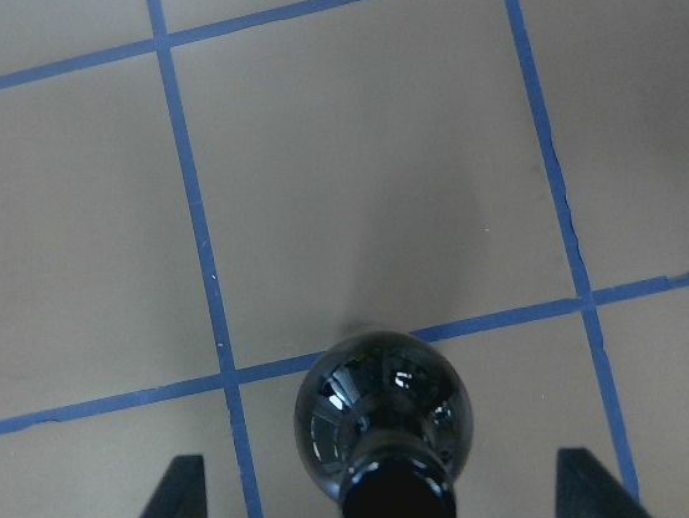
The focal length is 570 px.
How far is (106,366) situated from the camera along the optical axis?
1.296 feet

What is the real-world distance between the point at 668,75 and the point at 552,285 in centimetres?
16.3

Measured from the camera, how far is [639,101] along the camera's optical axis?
15.20 inches

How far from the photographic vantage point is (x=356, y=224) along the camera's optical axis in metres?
0.392

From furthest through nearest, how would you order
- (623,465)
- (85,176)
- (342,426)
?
(85,176)
(623,465)
(342,426)

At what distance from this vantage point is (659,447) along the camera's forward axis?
0.374m

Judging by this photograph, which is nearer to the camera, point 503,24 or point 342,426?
point 342,426

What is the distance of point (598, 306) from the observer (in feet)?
1.247

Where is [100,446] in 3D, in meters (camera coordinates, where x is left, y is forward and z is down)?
(0.167, 0.392, 0.128)

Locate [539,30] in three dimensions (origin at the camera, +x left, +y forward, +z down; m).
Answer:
(-0.133, 0.392, -0.156)

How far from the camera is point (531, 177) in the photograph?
387 mm

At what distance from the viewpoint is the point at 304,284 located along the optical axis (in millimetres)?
391

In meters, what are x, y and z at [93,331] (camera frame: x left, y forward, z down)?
(0.173, 0.397, 0.050)

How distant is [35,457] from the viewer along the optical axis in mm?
394

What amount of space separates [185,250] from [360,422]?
0.782ft

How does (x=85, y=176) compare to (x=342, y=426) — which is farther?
(x=85, y=176)

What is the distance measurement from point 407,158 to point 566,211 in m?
0.112

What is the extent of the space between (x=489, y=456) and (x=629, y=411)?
0.095m

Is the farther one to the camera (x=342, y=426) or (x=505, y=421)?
(x=505, y=421)

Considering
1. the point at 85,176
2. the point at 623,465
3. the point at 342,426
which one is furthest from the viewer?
the point at 85,176

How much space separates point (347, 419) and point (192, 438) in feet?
0.710

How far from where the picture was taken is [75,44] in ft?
1.340

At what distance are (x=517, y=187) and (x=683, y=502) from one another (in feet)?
0.748
